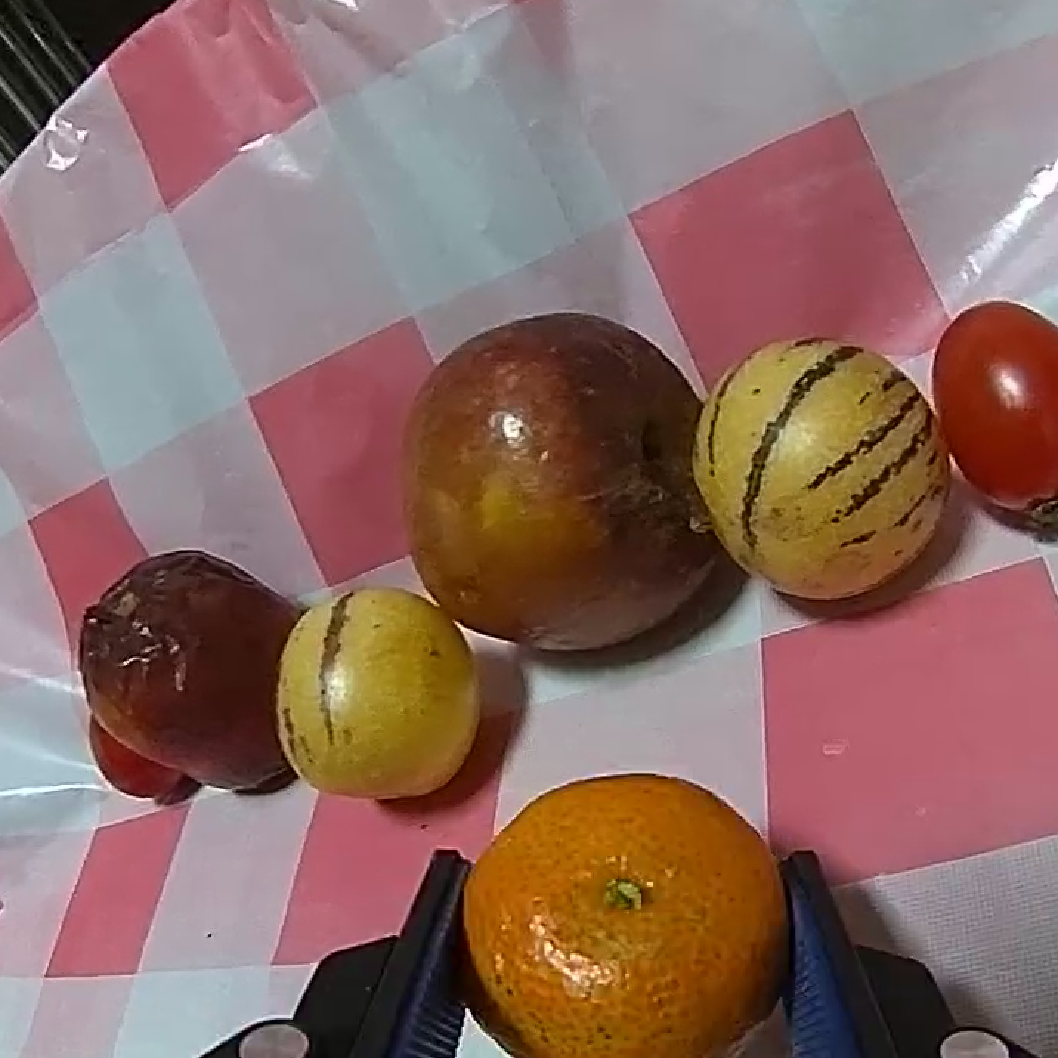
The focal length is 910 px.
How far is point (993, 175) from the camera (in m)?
0.161
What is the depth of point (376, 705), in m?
0.169
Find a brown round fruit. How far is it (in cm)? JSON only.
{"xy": [556, 523], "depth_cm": 15.7}
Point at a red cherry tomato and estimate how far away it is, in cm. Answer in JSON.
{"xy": [1024, 417], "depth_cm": 14.3}
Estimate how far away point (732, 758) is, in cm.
16.3
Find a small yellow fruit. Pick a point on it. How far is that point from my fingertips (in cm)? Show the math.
Where the fingertips would meet: at (628, 905), depth ≈ 12.9 cm
Small yellow fruit: at (376, 704), depth ≈ 16.9 cm
Forward = object depth - fingertip depth = 16.9 - 12.9 = 4.0 cm
Right of the fingertips ≈ -4.8 cm
Down from the fingertips ≈ -2.7 cm
Distance = √(forward² + right² + down²) = √(4.0² + (-4.8)² + (-2.7)²) = 6.8 cm
